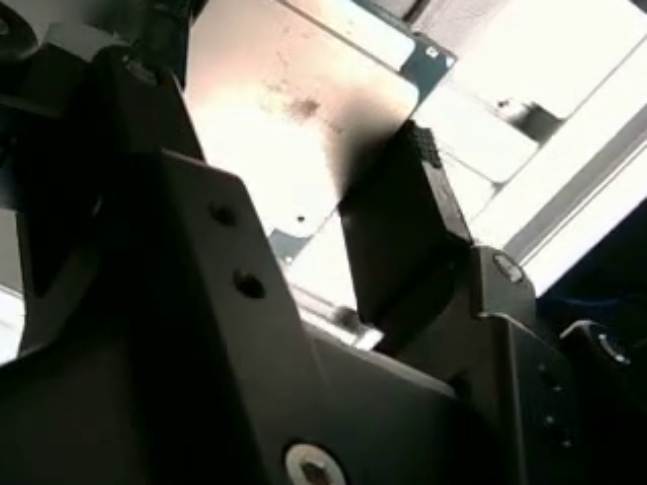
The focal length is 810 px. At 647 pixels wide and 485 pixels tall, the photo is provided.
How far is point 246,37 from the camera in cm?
14.1

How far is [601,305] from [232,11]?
3.812 ft

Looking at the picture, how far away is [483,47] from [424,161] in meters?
0.066

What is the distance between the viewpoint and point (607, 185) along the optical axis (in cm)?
23.1

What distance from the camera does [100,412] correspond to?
0.071m

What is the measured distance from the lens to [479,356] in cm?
11.0

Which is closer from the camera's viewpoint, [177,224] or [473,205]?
[177,224]

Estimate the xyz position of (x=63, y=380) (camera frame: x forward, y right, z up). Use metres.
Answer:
(0.072, -0.024, -0.013)

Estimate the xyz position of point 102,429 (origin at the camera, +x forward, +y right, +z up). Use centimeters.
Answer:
(7.0, -2.0, -1.7)

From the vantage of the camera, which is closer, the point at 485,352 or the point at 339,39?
the point at 485,352

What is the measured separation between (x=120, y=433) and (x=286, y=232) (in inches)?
3.81

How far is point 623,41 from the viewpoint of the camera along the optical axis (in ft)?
0.686

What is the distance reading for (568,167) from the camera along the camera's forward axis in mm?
229

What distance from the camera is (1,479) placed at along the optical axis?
6.0cm

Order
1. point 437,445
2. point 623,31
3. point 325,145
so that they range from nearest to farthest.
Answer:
point 437,445 < point 325,145 < point 623,31

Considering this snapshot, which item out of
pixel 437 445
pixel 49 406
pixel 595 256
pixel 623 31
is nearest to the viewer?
pixel 49 406

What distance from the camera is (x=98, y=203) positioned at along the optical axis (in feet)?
0.322

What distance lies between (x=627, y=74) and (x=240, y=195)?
0.494 ft

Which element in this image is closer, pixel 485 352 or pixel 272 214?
pixel 485 352

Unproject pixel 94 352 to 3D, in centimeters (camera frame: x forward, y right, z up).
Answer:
(7.7, -2.2, -1.1)

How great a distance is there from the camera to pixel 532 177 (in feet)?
0.752

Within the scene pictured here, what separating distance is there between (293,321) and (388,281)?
6.5 centimetres

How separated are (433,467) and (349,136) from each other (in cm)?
8.0
